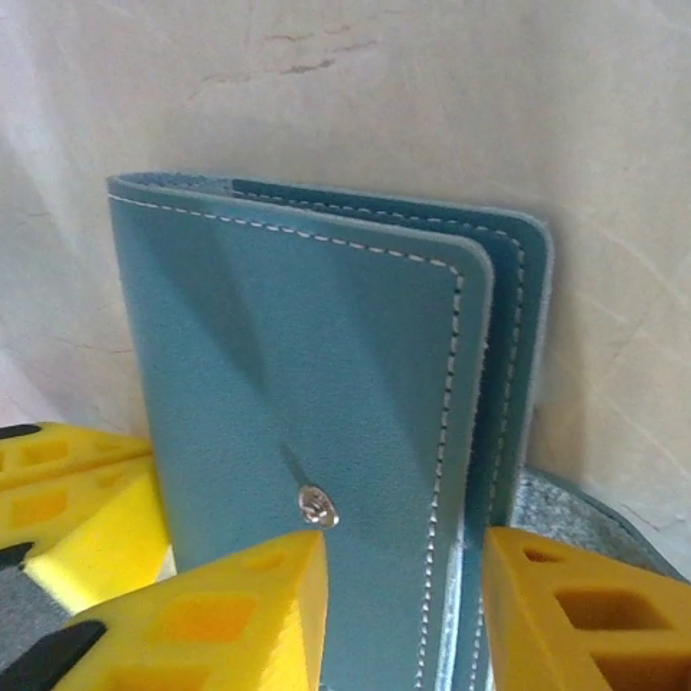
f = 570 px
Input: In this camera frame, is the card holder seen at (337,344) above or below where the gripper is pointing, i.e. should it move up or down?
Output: up
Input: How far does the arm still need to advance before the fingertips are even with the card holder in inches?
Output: 0.4
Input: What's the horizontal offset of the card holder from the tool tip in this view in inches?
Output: 0.4 to the left
